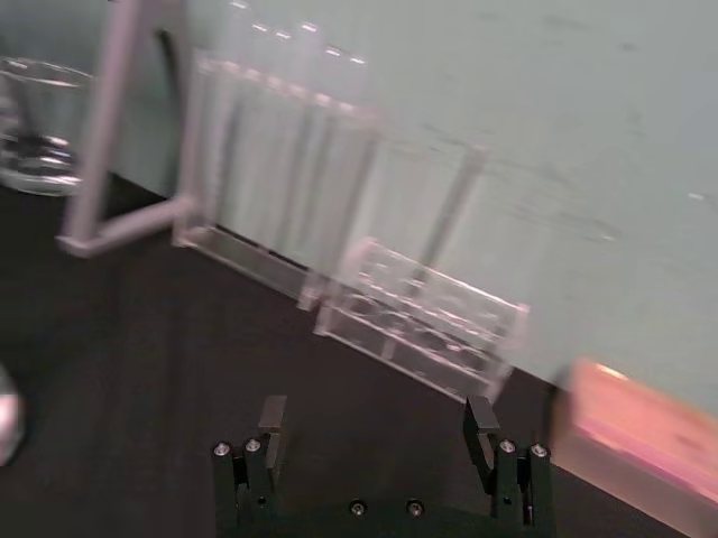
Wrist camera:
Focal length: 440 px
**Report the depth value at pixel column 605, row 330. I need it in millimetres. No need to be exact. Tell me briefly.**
The camera depth at pixel column 605, row 330 is 390 mm.

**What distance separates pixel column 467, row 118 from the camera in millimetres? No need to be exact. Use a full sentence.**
Pixel column 467, row 118 appears at a camera distance of 373 mm.

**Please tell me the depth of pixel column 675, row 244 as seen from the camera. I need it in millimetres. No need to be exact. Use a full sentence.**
By my estimate, pixel column 675, row 244 is 345 mm from the camera.

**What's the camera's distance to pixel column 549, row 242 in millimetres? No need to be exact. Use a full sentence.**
Along the camera's viewing axis, pixel column 549, row 242 is 382 mm out.

